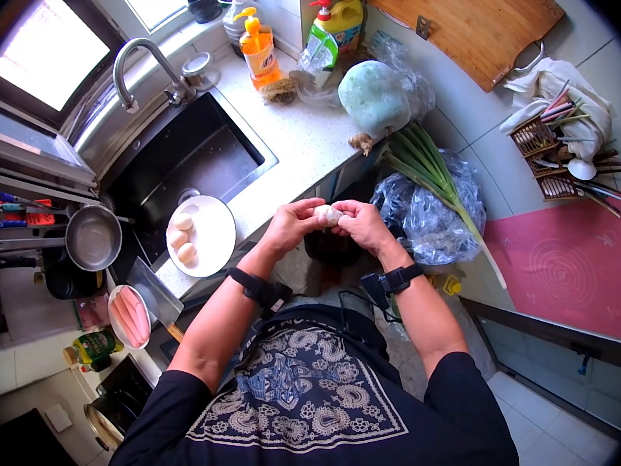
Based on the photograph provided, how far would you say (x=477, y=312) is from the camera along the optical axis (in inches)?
42.99

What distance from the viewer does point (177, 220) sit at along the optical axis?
54.1cm

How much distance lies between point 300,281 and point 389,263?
3.183 feet

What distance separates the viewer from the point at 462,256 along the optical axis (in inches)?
23.17

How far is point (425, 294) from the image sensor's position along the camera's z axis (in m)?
0.34

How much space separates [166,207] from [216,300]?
68.0 centimetres

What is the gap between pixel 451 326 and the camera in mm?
297

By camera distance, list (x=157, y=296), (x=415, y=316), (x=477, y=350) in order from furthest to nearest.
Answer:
(x=477, y=350)
(x=157, y=296)
(x=415, y=316)

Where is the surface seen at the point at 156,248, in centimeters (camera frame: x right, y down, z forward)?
(-60.3, 5.4, 79.3)

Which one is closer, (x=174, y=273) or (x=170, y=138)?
(x=174, y=273)

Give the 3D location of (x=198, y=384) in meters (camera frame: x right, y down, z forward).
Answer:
(-0.147, 0.194, 0.237)

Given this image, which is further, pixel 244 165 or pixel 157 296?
pixel 244 165

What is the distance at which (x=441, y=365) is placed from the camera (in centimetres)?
27.1

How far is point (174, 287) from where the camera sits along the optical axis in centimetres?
56.1

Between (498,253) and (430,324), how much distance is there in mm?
649

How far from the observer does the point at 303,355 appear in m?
0.32

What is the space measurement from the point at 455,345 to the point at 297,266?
1.07m

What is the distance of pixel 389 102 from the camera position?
17.93 inches

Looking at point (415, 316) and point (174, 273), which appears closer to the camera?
point (415, 316)

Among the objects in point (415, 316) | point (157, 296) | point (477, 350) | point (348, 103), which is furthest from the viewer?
point (477, 350)

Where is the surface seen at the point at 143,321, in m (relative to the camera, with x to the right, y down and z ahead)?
(-0.476, 0.245, 0.517)

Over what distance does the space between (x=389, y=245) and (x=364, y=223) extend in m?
0.06

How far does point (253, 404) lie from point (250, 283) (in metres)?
0.19
